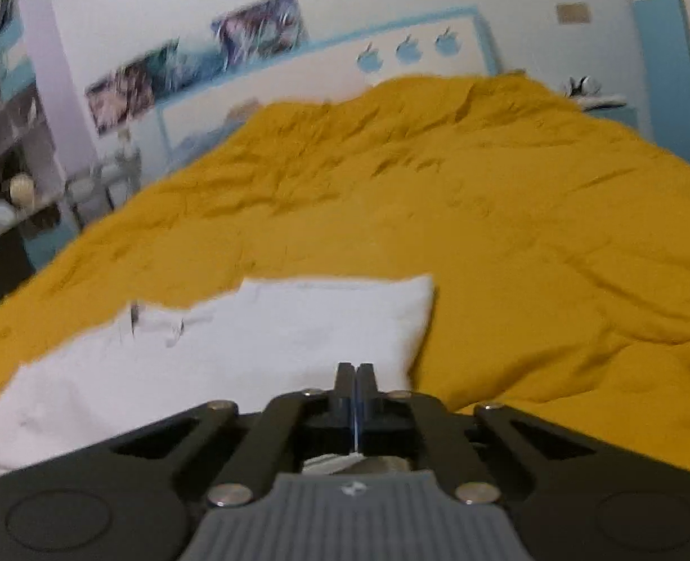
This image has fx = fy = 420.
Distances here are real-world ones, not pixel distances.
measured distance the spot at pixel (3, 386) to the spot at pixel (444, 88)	127.2 cm
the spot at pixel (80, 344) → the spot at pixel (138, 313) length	8.3 cm
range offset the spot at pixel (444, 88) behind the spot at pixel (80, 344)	73.6 cm
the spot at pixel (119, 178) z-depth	172.1 cm
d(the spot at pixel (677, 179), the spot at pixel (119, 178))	201.0 cm
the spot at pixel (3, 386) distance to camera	38.9 cm
